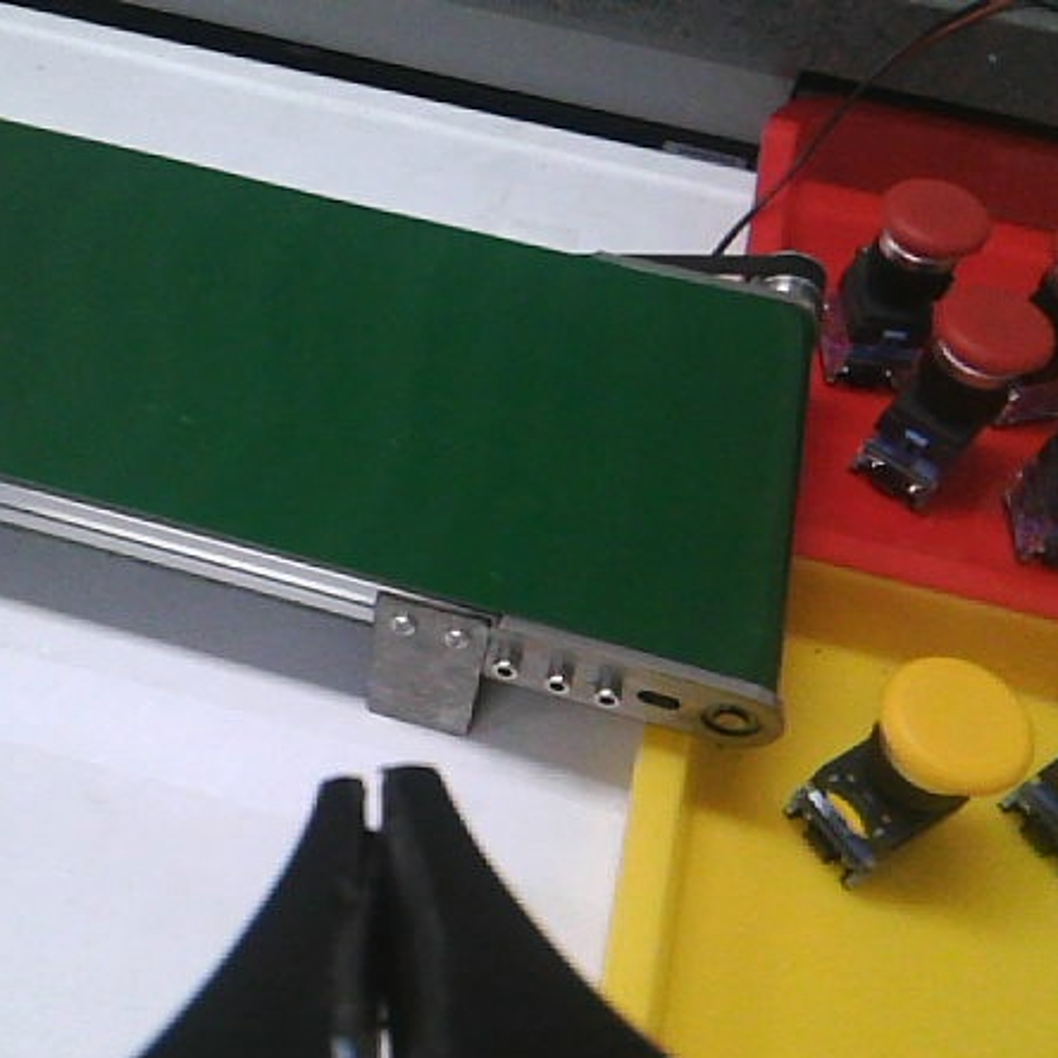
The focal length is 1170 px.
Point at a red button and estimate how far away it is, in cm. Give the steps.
Pixel: (935, 220)
Opposite edges: (885, 220), (990, 220)
Span in pixels = 990 − 885 = 105 px
Physical span ≈ 3.5 cm
Distance from the camera = focal length × physical span / span in pixels = 1170 × 3.5 / 105 = 39.0 cm
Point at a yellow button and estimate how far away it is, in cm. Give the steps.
Pixel: (956, 732)
Opposite edges: (880, 726), (1028, 726)
Span in pixels = 1028 − 880 = 148 px
Physical span ≈ 3.6 cm
Distance from the camera = focal length × physical span / span in pixels = 1170 × 3.6 / 148 = 28.5 cm
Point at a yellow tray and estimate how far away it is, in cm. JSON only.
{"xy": [951, 999], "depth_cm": 33.5}
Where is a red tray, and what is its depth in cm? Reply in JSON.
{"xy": [1030, 179], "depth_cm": 50.9}
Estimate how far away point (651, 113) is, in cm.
54.8
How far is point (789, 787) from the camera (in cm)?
37.0
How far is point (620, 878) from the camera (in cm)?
32.3
